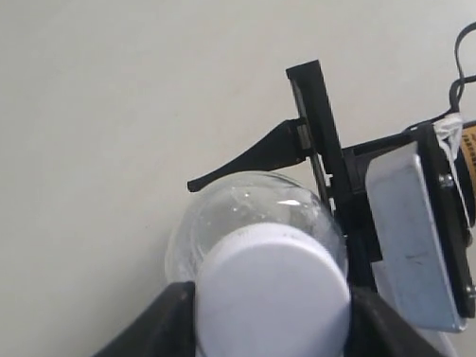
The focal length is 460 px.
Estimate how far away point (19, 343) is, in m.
0.325
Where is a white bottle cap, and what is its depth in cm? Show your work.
Location: (273, 309)
Edges: (196, 308), (349, 308)
Span in the image = 349 - 196 = 153 px
True span ≈ 3.4 cm
Depth = focal length · true span / span in the image = 460 · 3.4 / 153 = 10.2 cm
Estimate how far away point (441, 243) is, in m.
0.165
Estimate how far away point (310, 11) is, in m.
0.397
